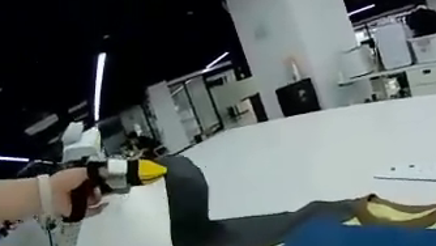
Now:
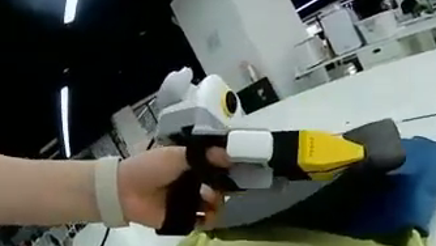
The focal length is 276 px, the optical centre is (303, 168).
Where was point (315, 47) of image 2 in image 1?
[363, 57]
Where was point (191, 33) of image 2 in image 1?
[239, 21]
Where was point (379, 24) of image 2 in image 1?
[432, 44]
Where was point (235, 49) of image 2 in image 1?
[282, 44]
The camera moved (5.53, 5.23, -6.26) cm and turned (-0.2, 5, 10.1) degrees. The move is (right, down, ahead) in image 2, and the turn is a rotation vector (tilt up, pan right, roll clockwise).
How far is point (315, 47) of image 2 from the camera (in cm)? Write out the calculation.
In image 1: (363, 57)
Lens distortion: too large to triangulate
Estimated depth ≈ 254.2 cm
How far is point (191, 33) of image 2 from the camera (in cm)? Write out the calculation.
In image 1: (239, 21)
Lens distortion: too large to triangulate
Estimated depth ≈ 299.3 cm
